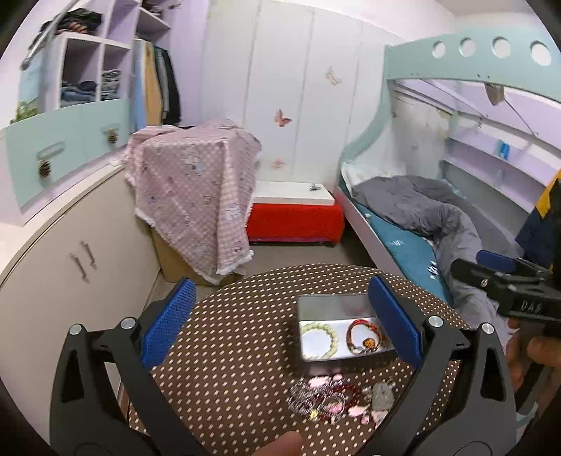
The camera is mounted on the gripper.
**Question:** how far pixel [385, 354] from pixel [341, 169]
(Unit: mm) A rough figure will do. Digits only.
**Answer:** 1558

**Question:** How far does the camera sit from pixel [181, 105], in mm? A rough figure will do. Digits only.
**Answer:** 1220

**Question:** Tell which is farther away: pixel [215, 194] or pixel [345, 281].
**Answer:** pixel [215, 194]

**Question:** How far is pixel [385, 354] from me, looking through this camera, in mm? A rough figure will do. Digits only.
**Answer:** 196

